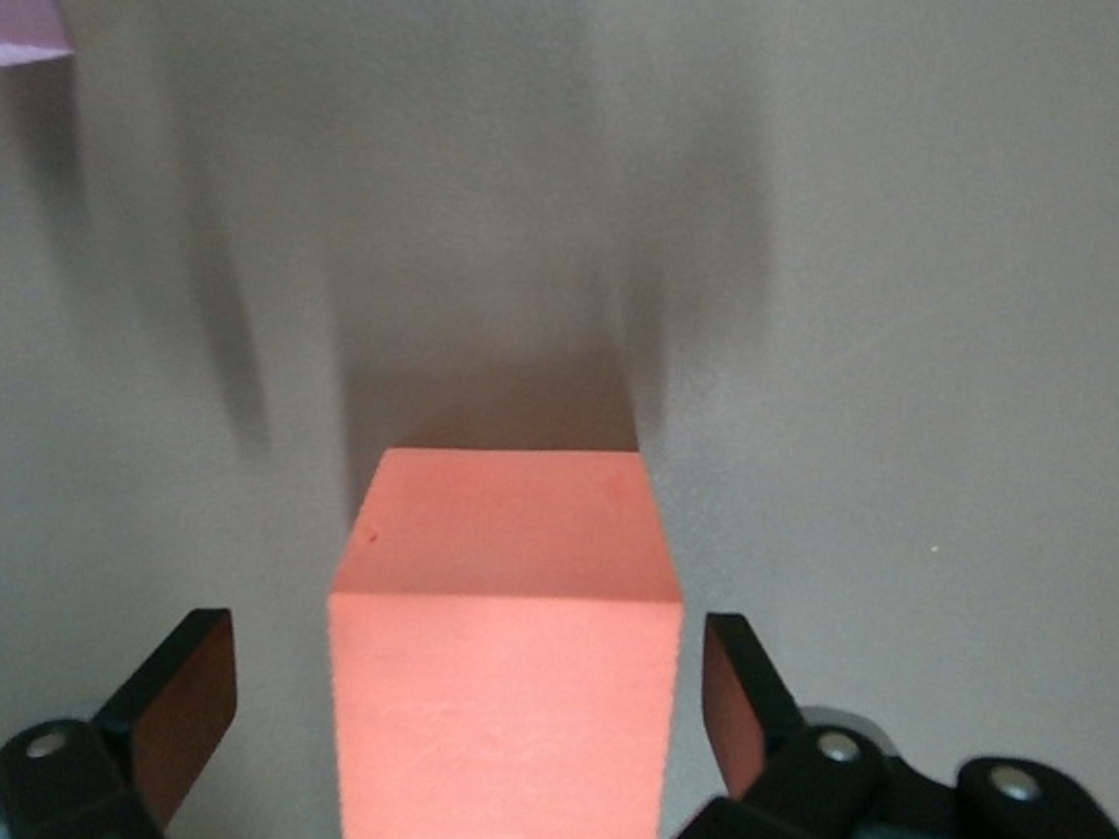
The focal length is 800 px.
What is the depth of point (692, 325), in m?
0.182
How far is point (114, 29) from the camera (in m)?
0.163
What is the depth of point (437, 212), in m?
0.174
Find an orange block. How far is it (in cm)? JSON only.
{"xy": [504, 599], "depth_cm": 13.7}
